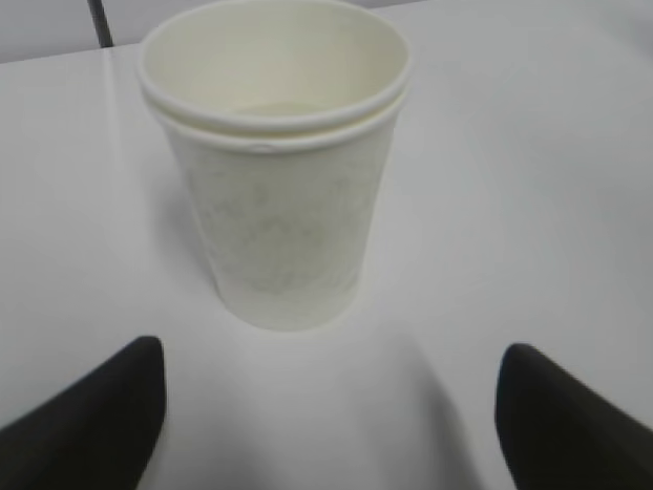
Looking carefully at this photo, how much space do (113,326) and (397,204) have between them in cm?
12.0

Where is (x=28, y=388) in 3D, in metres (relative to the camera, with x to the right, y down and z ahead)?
(-0.091, 0.044, 0.161)

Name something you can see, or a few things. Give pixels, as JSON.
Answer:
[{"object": "cup", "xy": [273, 163]}]

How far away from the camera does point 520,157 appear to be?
0.254 m

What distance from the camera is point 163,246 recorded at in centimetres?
20.8

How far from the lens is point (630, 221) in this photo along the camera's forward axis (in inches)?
8.84

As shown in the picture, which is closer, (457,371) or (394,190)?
(457,371)

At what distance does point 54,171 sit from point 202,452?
0.515 ft

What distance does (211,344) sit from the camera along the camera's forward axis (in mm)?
175

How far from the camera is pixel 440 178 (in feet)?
0.773

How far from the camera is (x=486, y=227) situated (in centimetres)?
21.4

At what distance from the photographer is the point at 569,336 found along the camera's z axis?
17.7 cm

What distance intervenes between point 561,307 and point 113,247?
17.1 centimetres

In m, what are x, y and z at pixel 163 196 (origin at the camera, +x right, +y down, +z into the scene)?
(-0.073, -0.022, 0.230)

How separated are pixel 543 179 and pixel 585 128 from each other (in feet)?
0.210

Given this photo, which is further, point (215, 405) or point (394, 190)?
point (394, 190)

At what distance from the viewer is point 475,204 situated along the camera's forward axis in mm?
224
